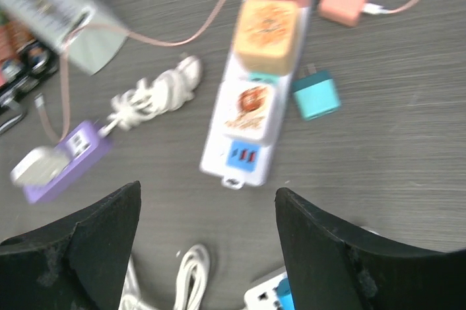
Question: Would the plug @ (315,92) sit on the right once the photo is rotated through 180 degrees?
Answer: no

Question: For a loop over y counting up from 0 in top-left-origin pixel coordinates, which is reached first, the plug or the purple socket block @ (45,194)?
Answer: the plug

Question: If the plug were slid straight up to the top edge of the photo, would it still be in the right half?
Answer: yes

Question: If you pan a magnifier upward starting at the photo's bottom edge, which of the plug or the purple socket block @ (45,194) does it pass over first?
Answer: the purple socket block

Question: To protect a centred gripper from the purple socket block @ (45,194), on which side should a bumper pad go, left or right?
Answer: left

